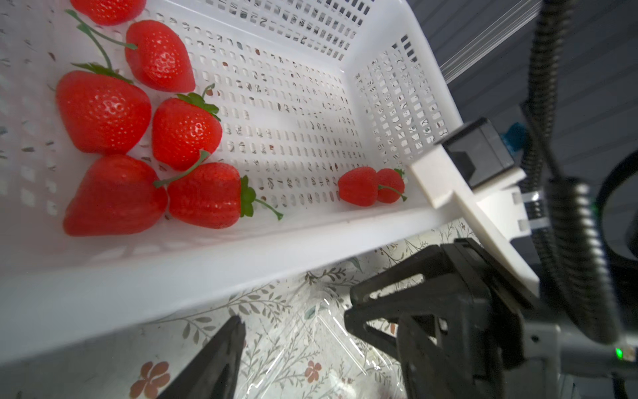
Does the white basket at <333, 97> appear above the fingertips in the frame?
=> yes
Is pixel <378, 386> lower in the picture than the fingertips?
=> yes
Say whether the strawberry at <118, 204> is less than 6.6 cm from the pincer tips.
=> no
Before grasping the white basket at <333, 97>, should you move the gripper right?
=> yes
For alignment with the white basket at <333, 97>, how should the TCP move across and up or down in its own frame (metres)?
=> 0.020 m right and 0.067 m up
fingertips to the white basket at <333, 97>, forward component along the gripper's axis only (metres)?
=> 0.262 m
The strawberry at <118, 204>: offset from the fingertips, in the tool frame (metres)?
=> 0.098 m left, 0.037 m up and 0.035 m forward
